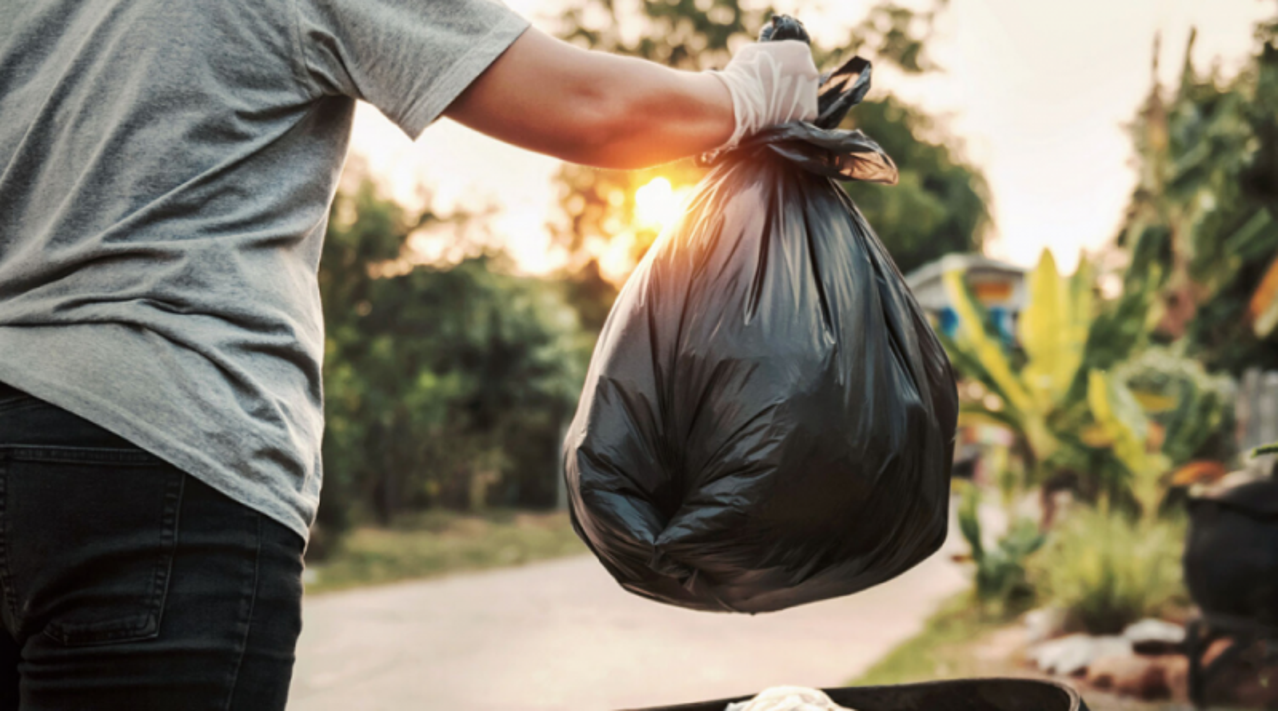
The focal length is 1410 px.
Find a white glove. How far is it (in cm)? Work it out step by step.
Pixel: (770, 87)
Edge pixels: (719, 149), (810, 50)
Span in pixels = sqrt((810 - 719)^2 + (149 - 50)^2) = 134 px
Actual span ≈ 14.4 cm
Depth = focal length * actual span / span in pixels = 1410 * 14.4 / 134 = 151.5 cm
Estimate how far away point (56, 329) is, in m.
1.376
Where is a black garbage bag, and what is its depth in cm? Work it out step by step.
Pixel: (766, 389)
Edge pixels: (722, 609), (847, 63)
Span in pixels = sqrt((847 - 722)^2 + (609 - 63)^2) = 560 px
Actual span ≈ 59.7 cm
Depth = focal length * actual span / span in pixels = 1410 * 59.7 / 560 = 150.3 cm
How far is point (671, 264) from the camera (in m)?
1.558
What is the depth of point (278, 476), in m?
1.397
